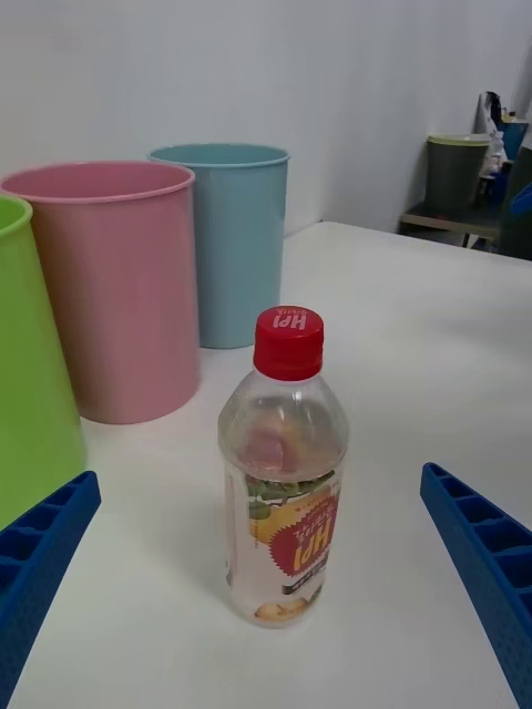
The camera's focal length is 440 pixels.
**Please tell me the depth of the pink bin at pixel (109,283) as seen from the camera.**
Around 355 millimeters.

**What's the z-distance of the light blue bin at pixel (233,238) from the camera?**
Around 476 millimeters.

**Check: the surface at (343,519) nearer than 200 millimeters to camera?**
No.

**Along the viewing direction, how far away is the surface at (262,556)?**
Around 239 millimeters.

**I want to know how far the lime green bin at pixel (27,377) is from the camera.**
Around 290 millimeters.

